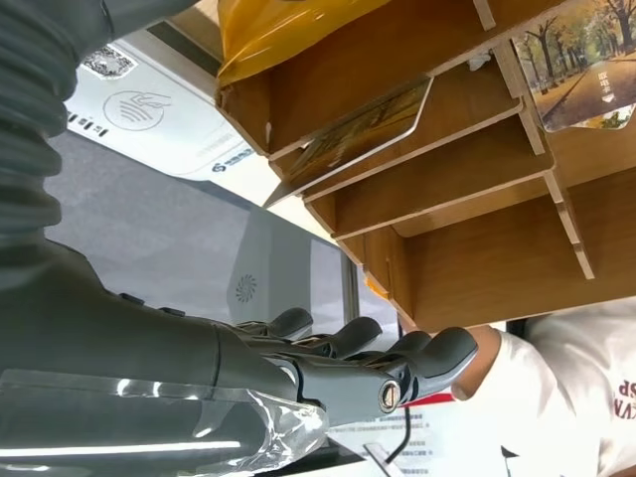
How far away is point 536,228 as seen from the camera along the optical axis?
0.241 meters

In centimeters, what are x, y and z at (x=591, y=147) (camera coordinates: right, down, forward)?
(13.6, -4.5, 21.2)

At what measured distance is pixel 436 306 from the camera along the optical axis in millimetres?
266

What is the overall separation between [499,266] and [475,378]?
49.0 centimetres

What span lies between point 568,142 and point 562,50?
5.2 cm

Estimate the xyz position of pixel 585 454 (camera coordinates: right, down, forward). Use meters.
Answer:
(0.444, 0.359, 0.705)

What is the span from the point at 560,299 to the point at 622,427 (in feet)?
2.144

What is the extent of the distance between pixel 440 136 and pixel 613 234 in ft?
0.376

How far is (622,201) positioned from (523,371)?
0.549m

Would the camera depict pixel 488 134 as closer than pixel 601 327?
Yes

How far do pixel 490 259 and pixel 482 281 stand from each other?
14 millimetres

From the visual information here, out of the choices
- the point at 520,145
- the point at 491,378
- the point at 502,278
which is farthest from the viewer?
the point at 491,378

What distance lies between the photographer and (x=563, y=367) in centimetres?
72.3

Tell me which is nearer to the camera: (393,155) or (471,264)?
(393,155)

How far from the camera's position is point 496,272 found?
0.814ft

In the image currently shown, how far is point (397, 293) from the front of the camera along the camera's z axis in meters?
0.265

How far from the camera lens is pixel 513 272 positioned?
0.793 feet

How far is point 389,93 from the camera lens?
16.2cm

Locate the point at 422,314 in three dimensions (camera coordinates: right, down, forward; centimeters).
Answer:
(6.5, 4.7, 27.1)

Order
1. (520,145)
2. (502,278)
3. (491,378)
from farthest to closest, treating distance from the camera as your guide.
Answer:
(491,378)
(502,278)
(520,145)

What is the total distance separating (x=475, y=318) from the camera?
0.248 metres

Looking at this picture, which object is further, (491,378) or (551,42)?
(491,378)

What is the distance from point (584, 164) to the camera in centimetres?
22.0
